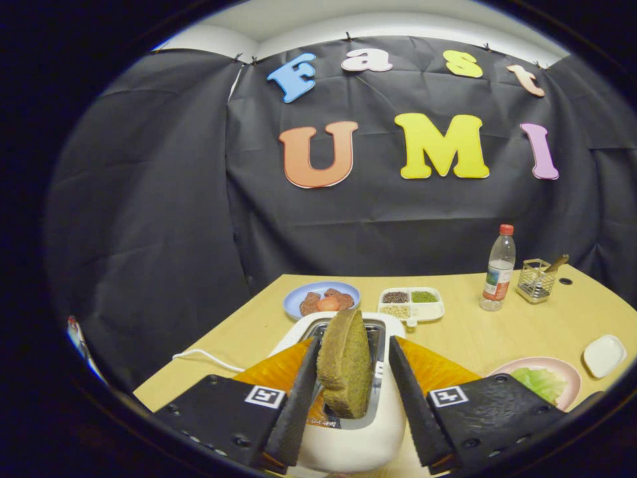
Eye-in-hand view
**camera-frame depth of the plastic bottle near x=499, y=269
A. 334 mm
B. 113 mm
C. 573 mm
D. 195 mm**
A

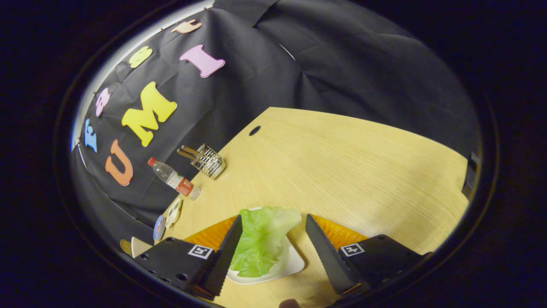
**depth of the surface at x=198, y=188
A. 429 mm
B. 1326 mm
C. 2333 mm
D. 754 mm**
A

